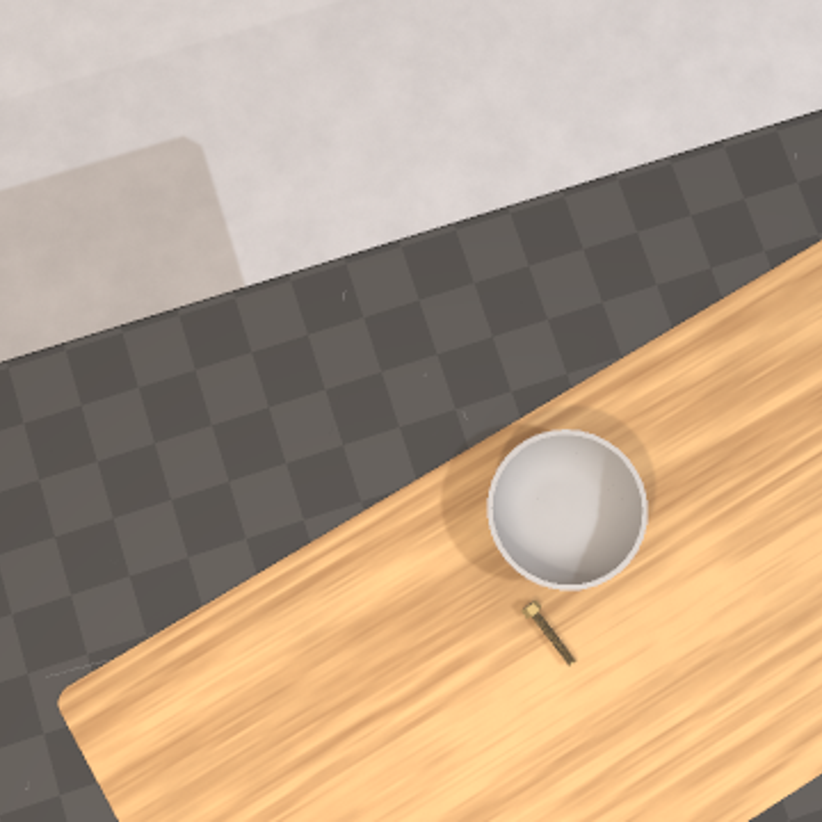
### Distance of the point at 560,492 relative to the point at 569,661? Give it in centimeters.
Approx. 9.6 centimetres

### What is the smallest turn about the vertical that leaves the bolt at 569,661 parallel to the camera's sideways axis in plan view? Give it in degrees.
Approx. 53°

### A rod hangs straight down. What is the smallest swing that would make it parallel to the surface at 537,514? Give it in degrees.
Approx. 90°

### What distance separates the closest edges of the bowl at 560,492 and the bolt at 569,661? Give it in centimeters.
Approx. 1.6 centimetres

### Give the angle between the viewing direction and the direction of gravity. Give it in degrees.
Approx. 9°

